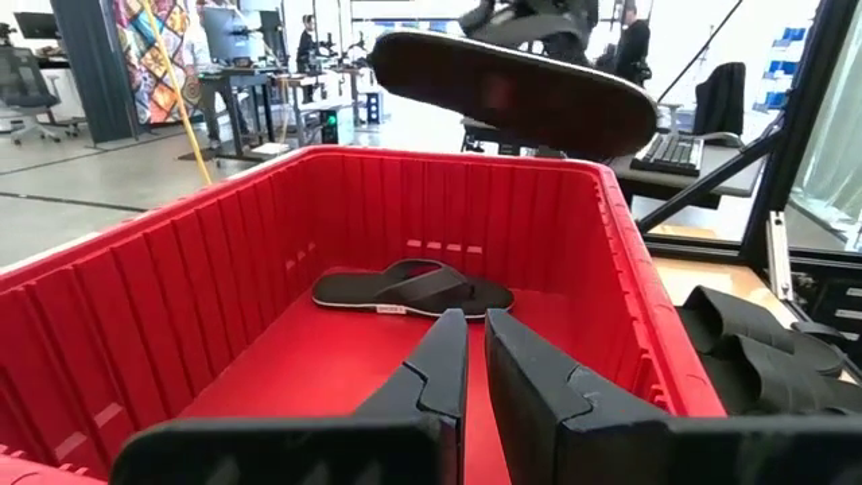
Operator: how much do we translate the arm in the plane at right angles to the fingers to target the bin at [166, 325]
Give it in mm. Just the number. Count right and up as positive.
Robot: -263, -152
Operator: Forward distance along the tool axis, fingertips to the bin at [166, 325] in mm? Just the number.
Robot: 259
